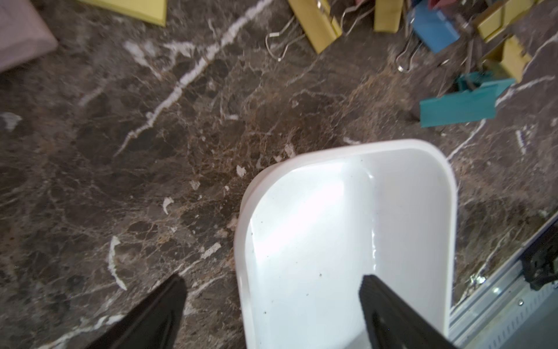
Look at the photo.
Gripper needs to face the yellow clip at column 322, row 29. What's the shift across and up/down?
Options: 39 mm left and 113 mm up | 39 mm right and 113 mm up | 39 mm left and 113 mm down | 39 mm right and 113 mm down
Answer: 39 mm right and 113 mm up
What's the approach-axis offset to the yellow clip at column 322, row 29 from the fingertips?
Options: 120 mm | 26 mm | 257 mm | 56 mm
Answer: 120 mm
